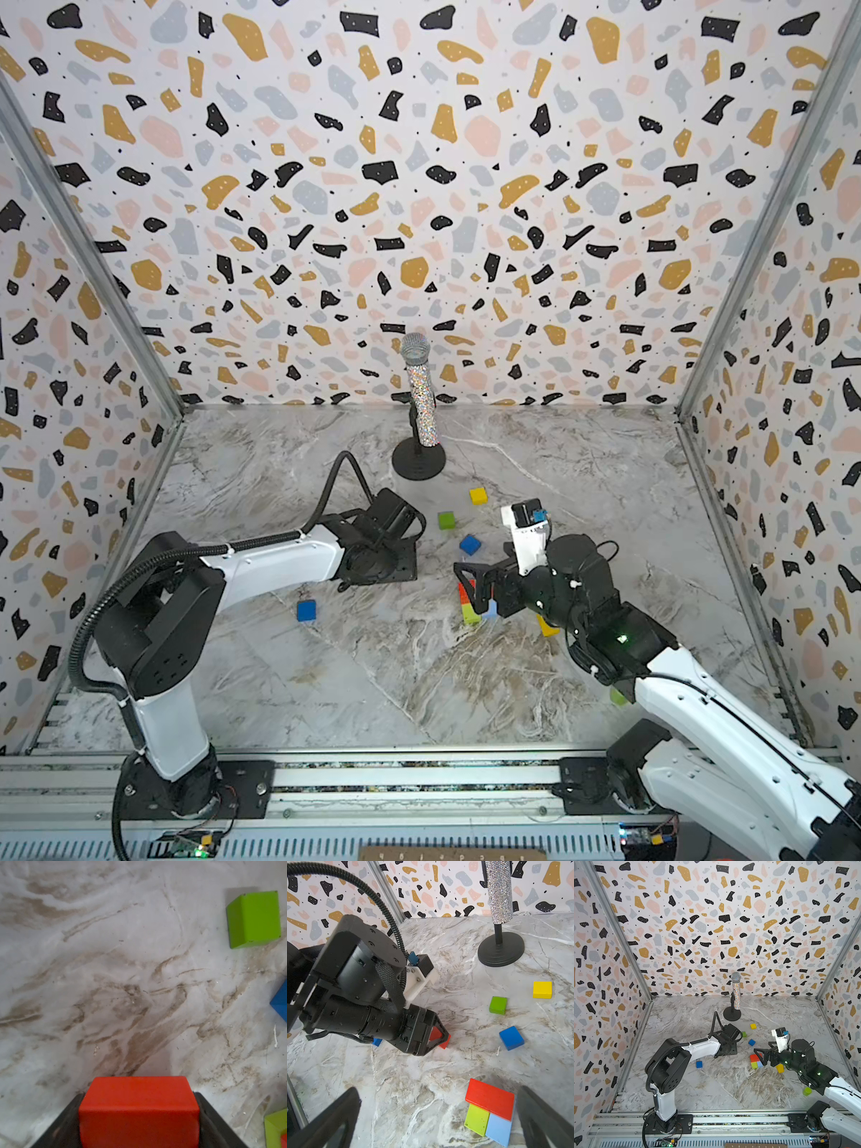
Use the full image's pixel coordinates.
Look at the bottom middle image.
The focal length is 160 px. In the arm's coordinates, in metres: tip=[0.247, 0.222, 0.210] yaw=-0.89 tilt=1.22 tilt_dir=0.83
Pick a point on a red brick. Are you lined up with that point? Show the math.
Red brick: pixel (489, 1098)
Spot straight below the gripper: (484, 1128)
Error right in the image ≈ 0.016 m
Error up in the image ≈ 0.027 m
Image right, in the arm's axes = (cos(yaw), sin(yaw)) = (cos(-0.89), sin(-0.89)) = (0.629, -0.777)
Image up, in the arm's axes = (-sin(yaw), cos(yaw)) = (0.777, 0.629)
Move = error right × image right + error up × image up = 0.016 × (0.629, -0.777) + 0.027 × (0.777, 0.629) = (0.031, 0.005) m
Goal = tip + move = (0.247, 0.222) + (0.031, 0.005) = (0.278, 0.227) m
Distance to move = √(0.031² + 0.005²) = 0.031 m
Lined up (within 0.02 m)? 0.031 ≥ 0.02, so no
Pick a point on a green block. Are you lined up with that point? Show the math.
Green block: pixel (477, 1119)
Spot straight below the gripper: (484, 1128)
Error right in the image ≈ -0.010 m
Error up in the image ≈ 0.010 m
Image right, in the arm's axes = (cos(yaw), sin(yaw)) = (cos(-0.89), sin(-0.89)) = (0.629, -0.777)
Image up, in the arm's axes = (-sin(yaw), cos(yaw)) = (0.777, 0.629)
Move = error right × image right + error up × image up = -0.010 × (0.629, -0.777) + 0.010 × (0.777, 0.629) = (0.001, 0.014) m
Goal = tip + move = (0.247, 0.222) + (0.001, 0.014) = (0.248, 0.236) m
Distance to move = √(0.001² + 0.014²) = 0.014 m
Lined up (within 0.02 m)? 0.014 < 0.02, so yes
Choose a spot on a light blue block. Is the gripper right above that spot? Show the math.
Light blue block: pixel (498, 1132)
Spot straight below the gripper: (484, 1128)
Error right in the image ≈ 0.017 m
Error up in the image ≈ -0.005 m
Image right, in the arm's axes = (cos(yaw), sin(yaw)) = (cos(-0.89), sin(-0.89)) = (0.629, -0.777)
Image up, in the arm's axes = (-sin(yaw), cos(yaw)) = (0.777, 0.629)
Move = error right × image right + error up × image up = 0.017 × (0.629, -0.777) + (-0.005) × (0.777, 0.629) = (0.007, -0.016) m
Goal = tip + move = (0.247, 0.222) + (0.007, -0.016) = (0.254, 0.206) m
Distance to move = √(0.007² + (-0.016)²) = 0.017 m
Lined up (within 0.02 m)? 0.017 < 0.02, so yes
